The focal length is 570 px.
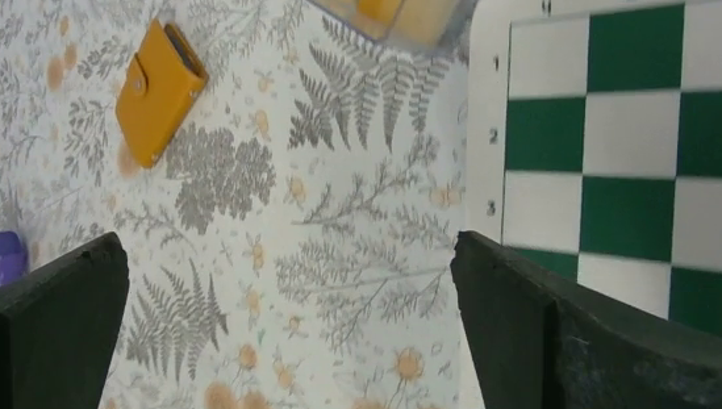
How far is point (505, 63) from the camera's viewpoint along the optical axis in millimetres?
296

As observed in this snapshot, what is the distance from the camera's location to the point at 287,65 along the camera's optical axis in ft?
1.267

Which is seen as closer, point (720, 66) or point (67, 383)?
point (67, 383)

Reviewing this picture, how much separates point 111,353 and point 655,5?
10.03 inches

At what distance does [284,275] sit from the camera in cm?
39.6

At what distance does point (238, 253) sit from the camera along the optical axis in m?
0.422

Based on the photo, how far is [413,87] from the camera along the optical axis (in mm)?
329

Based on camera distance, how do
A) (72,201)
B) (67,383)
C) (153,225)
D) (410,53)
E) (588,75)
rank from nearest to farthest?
(67,383) < (588,75) < (410,53) < (153,225) < (72,201)

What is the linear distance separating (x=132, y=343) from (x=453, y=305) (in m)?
0.335

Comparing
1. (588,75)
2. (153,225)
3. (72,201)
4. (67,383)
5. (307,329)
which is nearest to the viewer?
(67,383)

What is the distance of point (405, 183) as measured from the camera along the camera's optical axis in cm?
33.5

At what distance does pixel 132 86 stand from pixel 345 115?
0.222m

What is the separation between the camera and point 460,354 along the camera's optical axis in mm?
321

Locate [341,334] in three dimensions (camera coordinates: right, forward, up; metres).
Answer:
(-0.014, 0.369, -0.083)

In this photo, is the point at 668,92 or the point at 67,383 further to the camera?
the point at 668,92

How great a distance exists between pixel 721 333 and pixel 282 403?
267 mm

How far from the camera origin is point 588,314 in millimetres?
96

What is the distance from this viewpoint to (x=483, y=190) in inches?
12.08

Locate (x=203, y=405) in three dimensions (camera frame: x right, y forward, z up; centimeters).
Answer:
(-12.8, 45.7, -16.3)

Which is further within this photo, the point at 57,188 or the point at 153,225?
the point at 57,188

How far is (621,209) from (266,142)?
231 mm

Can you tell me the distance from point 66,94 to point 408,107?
0.429 m

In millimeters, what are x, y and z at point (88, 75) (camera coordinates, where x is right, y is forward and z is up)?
(-279, 548, 132)
